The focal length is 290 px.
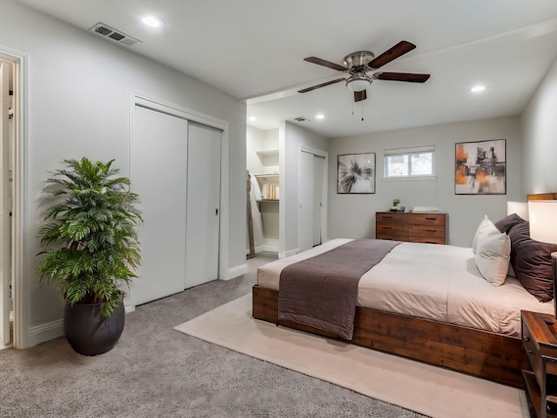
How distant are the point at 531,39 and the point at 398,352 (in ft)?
9.76

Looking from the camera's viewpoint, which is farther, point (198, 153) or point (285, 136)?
point (285, 136)

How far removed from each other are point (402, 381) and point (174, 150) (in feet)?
10.0

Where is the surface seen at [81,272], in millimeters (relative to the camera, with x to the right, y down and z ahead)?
(-1404, 453, 2069)

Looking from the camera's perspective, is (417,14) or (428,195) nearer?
(417,14)

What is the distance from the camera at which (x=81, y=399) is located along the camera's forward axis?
5.37ft

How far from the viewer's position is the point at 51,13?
2284 mm

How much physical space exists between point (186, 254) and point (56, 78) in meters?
2.14

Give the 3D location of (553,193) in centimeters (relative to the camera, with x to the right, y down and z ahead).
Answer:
(262, -15, 287)

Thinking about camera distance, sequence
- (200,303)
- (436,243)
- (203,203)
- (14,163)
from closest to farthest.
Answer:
(14,163)
(200,303)
(203,203)
(436,243)

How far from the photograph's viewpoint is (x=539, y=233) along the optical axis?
1.56 metres

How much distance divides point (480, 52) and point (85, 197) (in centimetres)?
380

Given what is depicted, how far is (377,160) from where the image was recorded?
6.34 meters

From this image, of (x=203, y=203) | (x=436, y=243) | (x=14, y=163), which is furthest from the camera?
(x=436, y=243)

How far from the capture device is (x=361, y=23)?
2.46 metres

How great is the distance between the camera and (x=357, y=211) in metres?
6.59

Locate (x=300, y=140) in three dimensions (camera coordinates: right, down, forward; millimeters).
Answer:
(426, -1370, 5898)

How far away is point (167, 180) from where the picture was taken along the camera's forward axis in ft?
10.8

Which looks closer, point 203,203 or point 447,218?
point 203,203

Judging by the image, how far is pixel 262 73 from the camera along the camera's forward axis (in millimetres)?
3426

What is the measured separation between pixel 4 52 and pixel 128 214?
142 centimetres

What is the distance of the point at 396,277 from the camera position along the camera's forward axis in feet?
7.55

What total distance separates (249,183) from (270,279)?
3.32 m
